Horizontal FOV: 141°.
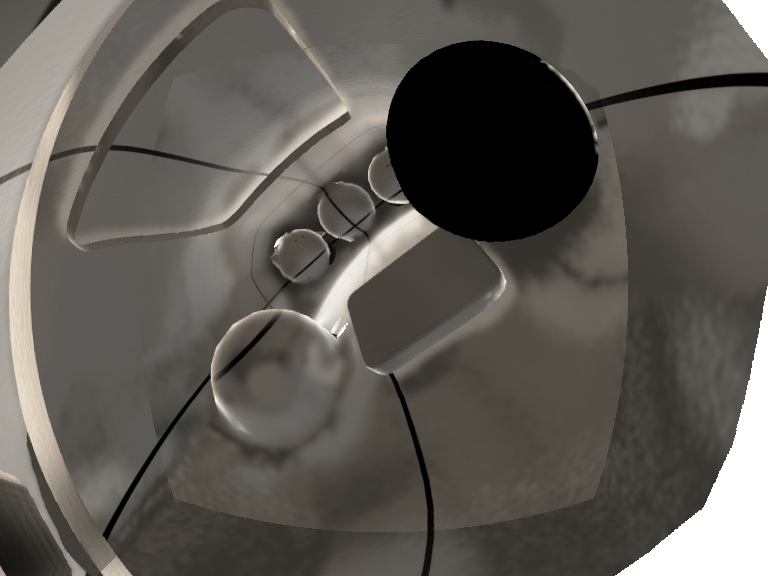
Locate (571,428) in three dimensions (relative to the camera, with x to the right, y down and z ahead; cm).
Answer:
(1.6, 1.2, 2.1)

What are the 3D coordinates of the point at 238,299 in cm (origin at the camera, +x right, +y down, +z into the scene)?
(-3.7, 0.3, 7.4)

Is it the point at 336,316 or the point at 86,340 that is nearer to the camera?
the point at 86,340

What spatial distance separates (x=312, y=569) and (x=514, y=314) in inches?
1.40

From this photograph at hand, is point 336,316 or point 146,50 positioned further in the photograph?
point 336,316

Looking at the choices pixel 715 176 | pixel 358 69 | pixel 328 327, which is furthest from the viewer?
pixel 328 327

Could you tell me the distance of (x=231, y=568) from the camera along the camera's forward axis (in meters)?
0.02

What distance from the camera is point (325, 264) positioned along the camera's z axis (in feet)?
0.33

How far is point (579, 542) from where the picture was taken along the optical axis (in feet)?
0.04

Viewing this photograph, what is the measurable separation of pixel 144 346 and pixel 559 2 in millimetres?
66

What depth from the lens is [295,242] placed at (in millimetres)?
93

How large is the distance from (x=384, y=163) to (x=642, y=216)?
7.2 cm

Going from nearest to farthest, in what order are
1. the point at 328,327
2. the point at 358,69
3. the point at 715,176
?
the point at 715,176 → the point at 358,69 → the point at 328,327

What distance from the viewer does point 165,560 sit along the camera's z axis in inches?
0.68

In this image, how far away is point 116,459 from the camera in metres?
0.02

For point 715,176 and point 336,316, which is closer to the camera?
point 715,176

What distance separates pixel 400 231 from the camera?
0.241 feet

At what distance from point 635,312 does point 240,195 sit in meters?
0.06

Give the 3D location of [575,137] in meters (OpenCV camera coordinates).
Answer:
(0.016, -0.012, 0.020)

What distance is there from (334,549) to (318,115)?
0.06 meters

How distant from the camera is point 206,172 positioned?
0.125ft

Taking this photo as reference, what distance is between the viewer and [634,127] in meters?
0.02
